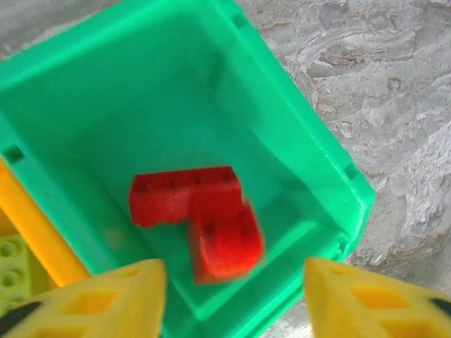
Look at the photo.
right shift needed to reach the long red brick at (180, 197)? no
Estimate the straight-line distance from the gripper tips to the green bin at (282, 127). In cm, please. Approximately 8.3 centimetres.
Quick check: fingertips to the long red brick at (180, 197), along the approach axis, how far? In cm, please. Roughly 5.3 centimetres.
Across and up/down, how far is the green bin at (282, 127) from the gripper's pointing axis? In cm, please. Right: 2.6 centimetres / up: 2.9 centimetres.
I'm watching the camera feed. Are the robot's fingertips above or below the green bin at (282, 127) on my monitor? Below.
